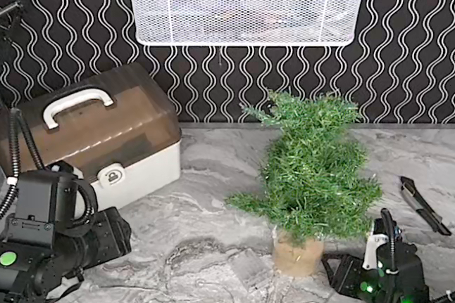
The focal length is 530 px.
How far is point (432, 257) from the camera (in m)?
1.008
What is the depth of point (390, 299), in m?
0.774
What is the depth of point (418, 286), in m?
0.769
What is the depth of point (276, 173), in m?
0.792
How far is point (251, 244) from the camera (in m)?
1.024
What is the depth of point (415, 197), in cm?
108.8
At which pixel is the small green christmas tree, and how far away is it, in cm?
(316, 186), 76.1 cm
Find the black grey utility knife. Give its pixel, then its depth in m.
(411, 195), 1.087 m
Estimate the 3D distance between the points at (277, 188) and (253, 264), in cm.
23.5
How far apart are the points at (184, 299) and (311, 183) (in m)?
0.350
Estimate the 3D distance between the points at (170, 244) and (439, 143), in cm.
65.7
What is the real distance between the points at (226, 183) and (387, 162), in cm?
36.0
